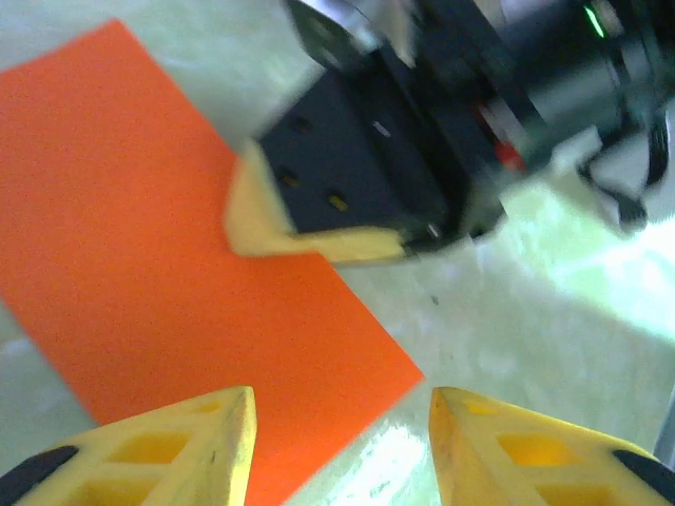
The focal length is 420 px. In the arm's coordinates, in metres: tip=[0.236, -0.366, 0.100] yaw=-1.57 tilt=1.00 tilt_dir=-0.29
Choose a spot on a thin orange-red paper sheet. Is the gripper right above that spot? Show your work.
Thin orange-red paper sheet: pixel (122, 279)
Spot straight below the gripper: (258, 405)
Gap right in the image ≈ -0.059 m
Gap up in the image ≈ 0.044 m
Image right, in the arm's axes = (cos(yaw), sin(yaw)) = (cos(-1.57), sin(-1.57)) = (0.001, -1.000)
Image up, in the arm's axes = (-sin(yaw), cos(yaw)) = (1.000, 0.001)
Move = gap right × image right + gap up × image up = -0.059 × (0.001, -1.000) + 0.044 × (1.000, 0.001) = (0.044, 0.059) m
Target = tip + move = (0.236, -0.366) + (0.044, 0.059) = (0.280, -0.307) m
Length of the move = √(0.044² + 0.059²) = 0.074 m
Lined up (within 0.02 m)? 0.074 ≥ 0.02, so no
